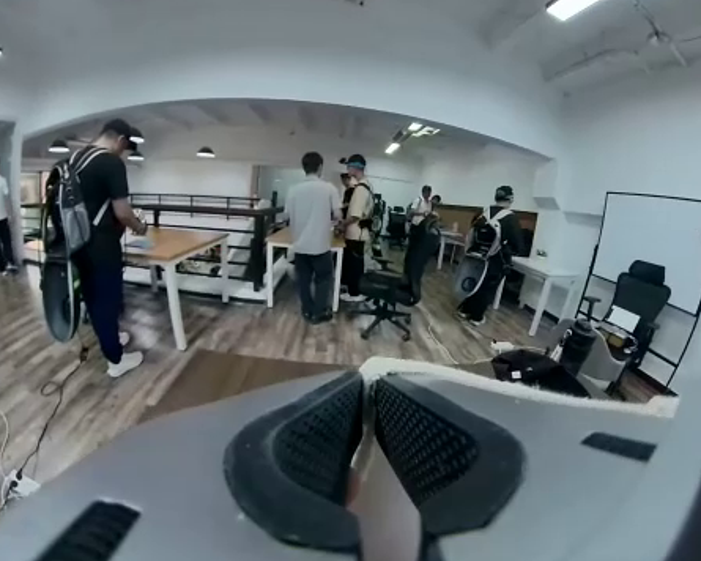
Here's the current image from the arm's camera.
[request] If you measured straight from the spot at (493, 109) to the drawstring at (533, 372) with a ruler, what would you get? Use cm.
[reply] The distance is about 283.2 cm.
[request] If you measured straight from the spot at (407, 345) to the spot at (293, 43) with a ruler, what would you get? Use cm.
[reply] The distance is about 314.6 cm.
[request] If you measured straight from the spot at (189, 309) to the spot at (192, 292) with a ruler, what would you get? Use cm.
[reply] The distance is about 31.9 cm.
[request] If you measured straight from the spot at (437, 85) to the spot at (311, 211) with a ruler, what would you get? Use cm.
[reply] The distance is about 188.8 cm.
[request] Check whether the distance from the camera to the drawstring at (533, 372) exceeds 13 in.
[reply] yes
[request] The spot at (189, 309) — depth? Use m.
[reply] Roughly 2.200 m from the viewpoint.
